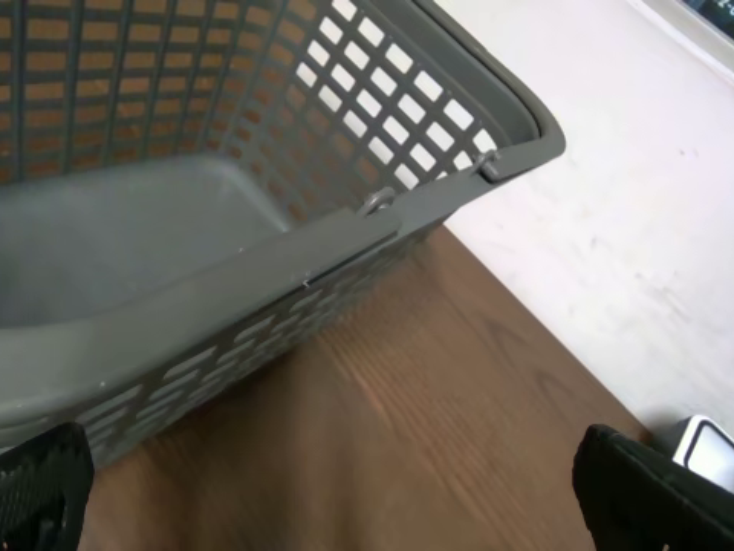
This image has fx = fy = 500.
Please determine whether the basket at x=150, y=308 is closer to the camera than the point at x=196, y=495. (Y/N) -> Y
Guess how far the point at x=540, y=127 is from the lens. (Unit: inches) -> About 13.5 inches.
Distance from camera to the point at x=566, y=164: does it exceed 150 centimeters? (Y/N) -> N
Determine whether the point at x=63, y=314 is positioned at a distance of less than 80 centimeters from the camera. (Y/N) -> Y
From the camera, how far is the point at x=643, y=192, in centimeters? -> It's 61.8 centimeters away.
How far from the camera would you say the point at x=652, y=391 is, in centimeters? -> Estimated at 68.2 centimeters.
